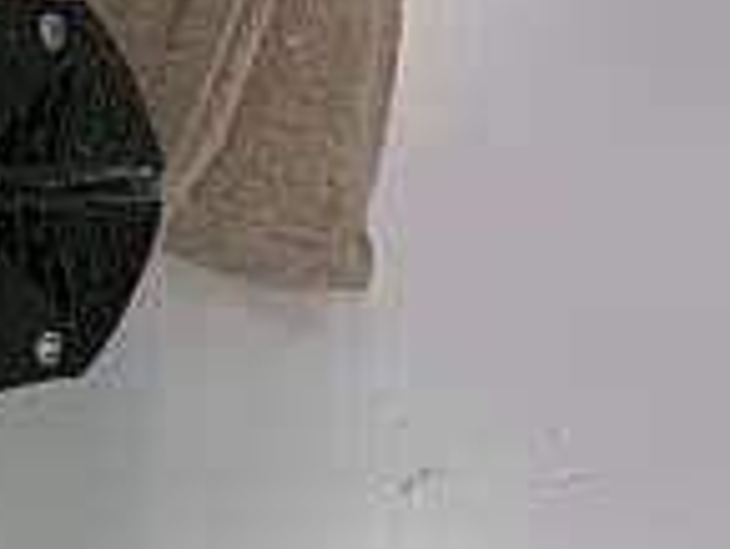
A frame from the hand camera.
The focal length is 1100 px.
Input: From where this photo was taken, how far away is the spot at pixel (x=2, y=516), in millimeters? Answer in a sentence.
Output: The estimated depth of the spot at pixel (x=2, y=516) from the camera is 200 mm.
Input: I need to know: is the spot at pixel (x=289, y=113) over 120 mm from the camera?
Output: yes
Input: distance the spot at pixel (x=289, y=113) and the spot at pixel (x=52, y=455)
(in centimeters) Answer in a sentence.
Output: The estimated distance from the spot at pixel (x=52, y=455) to the spot at pixel (x=289, y=113) is 8.9 cm.
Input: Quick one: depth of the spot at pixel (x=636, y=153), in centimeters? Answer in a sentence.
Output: The distance from the camera to the spot at pixel (x=636, y=153) is 34.4 cm.
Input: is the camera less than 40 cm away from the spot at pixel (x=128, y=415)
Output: yes
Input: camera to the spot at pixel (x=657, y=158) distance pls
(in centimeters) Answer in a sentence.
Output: The spot at pixel (x=657, y=158) is at a depth of 34.9 cm.
